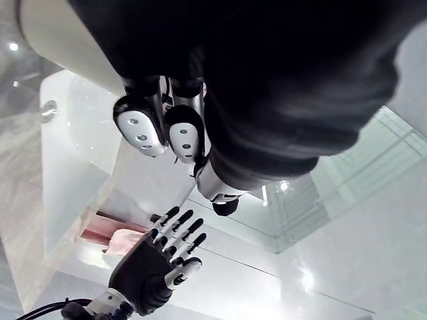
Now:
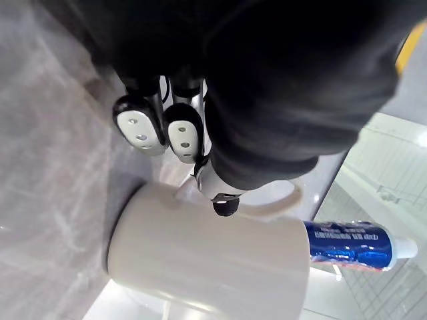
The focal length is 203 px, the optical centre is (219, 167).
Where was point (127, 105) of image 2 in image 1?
on the gripper
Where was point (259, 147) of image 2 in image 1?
on the gripper
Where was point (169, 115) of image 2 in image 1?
on the gripper
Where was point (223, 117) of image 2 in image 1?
on the gripper
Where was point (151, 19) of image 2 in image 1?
on the gripper
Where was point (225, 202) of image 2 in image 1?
on the gripper
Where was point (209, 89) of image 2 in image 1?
on the gripper
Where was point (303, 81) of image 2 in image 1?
on the gripper
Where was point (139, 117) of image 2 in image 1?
on the gripper
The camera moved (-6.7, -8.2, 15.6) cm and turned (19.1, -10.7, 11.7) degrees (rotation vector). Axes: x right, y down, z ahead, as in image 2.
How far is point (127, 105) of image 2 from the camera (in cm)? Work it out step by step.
Same point in image 1: it moves with the camera, so can't triangulate
Estimated depth ≈ 8.6 cm
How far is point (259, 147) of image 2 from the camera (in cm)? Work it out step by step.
Same point in image 1: it moves with the camera, so can't triangulate
Estimated depth ≈ 6.4 cm
